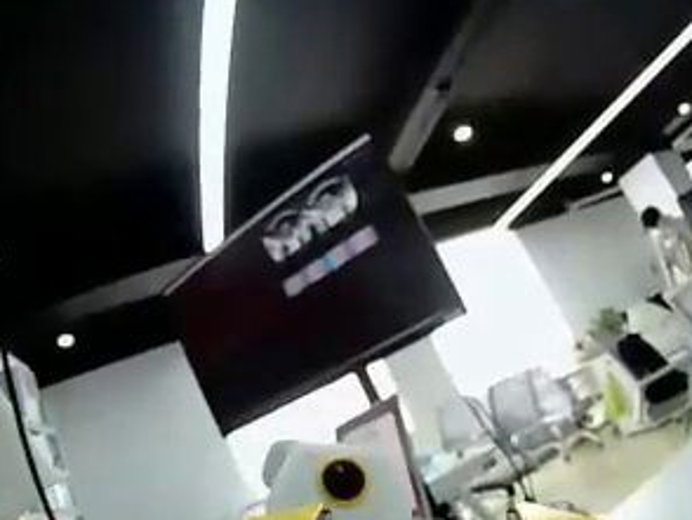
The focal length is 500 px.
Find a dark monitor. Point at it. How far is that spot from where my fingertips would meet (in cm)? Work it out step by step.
Where the fingertips would meet: pixel (463, 480), depth ≈ 12.8 cm
Dark monitor: pixel (330, 281), depth ≈ 87.0 cm
Ahead = object depth - fingertip depth = 87.0 - 12.8 = 74.2 cm
Right of the fingertips ≈ -17.2 cm
Down from the fingertips ≈ -4.9 cm
Distance = √(ahead² + right² + down²) = √(74.2² + (-17.2)² + (-4.9)²) = 76.3 cm
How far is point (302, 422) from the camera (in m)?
4.269
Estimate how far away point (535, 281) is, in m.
5.523
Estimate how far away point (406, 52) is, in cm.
286.4
